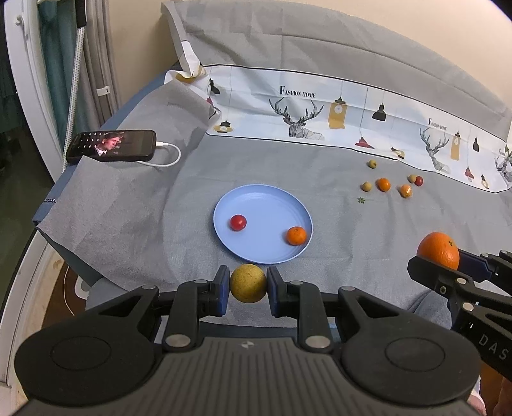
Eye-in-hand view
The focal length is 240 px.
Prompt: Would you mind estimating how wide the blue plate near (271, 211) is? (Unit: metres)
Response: 0.198 metres

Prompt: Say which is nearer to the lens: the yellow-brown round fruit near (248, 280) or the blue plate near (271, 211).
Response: The yellow-brown round fruit

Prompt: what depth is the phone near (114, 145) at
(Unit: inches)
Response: 13.7 inches

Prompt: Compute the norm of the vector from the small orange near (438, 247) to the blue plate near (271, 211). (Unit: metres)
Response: 0.390 metres

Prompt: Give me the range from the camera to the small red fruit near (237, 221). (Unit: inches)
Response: 18.0 inches

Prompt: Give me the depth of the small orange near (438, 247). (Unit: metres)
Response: 0.126 metres

